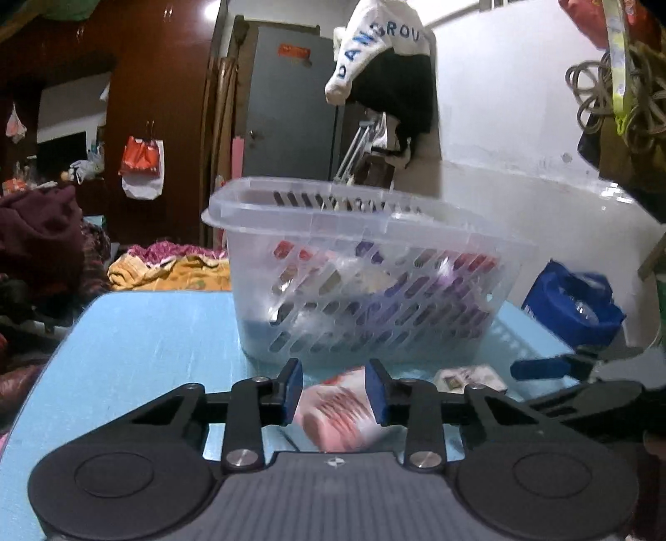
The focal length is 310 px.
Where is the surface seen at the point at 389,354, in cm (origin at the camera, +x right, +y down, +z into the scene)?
(4.9, 5.2, 26.6)

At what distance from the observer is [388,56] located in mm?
978

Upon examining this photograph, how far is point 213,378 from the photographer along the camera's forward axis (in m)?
0.222

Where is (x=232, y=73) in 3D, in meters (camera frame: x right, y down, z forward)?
(-0.853, -1.876, 2.029)

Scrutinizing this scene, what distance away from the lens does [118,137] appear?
64.63 inches

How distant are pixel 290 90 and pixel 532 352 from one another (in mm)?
2635

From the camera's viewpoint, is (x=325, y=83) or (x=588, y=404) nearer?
(x=588, y=404)

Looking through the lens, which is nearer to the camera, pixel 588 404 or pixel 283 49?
pixel 588 404

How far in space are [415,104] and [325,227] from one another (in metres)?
1.248

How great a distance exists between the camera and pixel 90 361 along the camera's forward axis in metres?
0.203

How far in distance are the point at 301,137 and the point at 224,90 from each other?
0.806 m

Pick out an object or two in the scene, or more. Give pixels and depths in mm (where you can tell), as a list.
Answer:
- pale cigarette box (465, 376): 239 mm
- pink-and-white tissue pack (339, 416)
- clear perforated basket (366, 283)
- light-blue tabletop (145, 345): 240 mm

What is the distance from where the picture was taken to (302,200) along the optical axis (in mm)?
350

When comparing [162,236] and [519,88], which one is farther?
[162,236]

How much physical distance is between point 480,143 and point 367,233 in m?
1.027

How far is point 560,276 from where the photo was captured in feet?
2.056

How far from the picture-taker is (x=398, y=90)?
1.061m

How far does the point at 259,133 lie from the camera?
2273 millimetres
